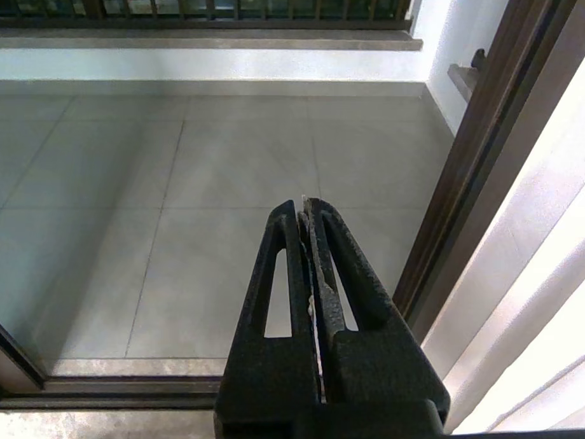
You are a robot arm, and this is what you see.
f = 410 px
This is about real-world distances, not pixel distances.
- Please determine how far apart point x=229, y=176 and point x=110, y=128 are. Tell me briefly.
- approx 61 centimeters
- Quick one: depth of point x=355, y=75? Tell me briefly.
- Its depth is about 201 centimeters.
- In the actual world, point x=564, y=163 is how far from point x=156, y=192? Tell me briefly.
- It comes to 128 centimeters.
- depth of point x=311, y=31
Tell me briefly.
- The camera is 201 centimeters from point x=311, y=31.
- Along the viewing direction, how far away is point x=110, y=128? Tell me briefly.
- 166 centimeters or so.
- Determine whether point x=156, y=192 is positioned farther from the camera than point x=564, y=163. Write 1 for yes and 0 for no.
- 1
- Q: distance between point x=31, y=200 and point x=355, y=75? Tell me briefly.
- 154 centimeters
